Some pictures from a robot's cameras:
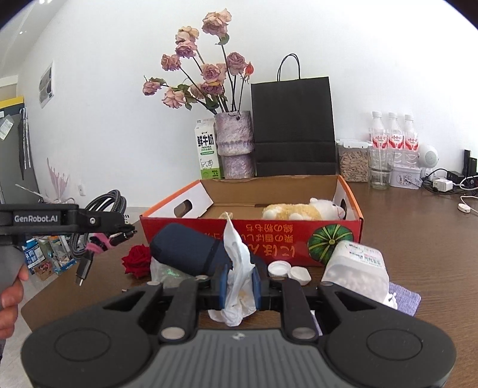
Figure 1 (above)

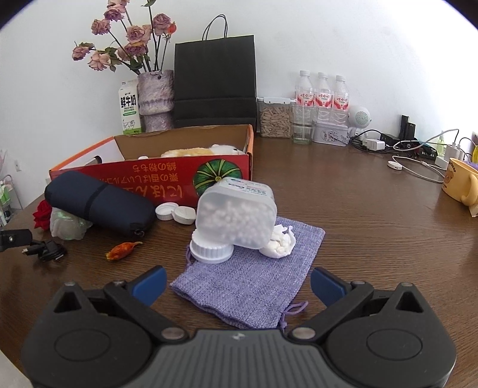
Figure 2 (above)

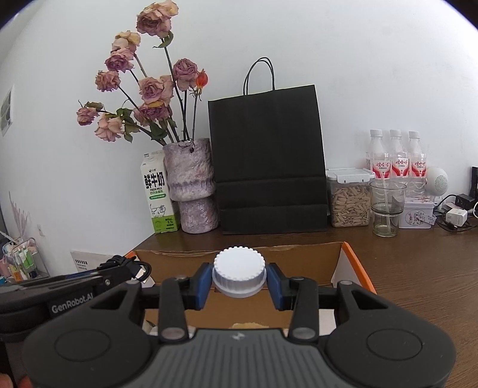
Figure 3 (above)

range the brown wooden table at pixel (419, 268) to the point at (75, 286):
0.437 meters
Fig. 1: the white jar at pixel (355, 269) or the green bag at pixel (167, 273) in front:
The white jar
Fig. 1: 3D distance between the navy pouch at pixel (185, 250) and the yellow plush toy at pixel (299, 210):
0.170 meters
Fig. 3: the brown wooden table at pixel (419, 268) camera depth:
0.275 meters
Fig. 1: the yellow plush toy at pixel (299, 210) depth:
0.314 meters
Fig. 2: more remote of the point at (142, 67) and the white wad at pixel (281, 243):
The point at (142, 67)
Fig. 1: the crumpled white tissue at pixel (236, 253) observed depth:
0.125 meters
